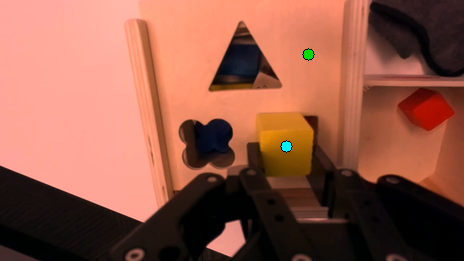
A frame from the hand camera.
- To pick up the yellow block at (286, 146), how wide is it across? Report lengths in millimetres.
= 32
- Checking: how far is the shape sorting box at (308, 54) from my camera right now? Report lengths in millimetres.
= 165
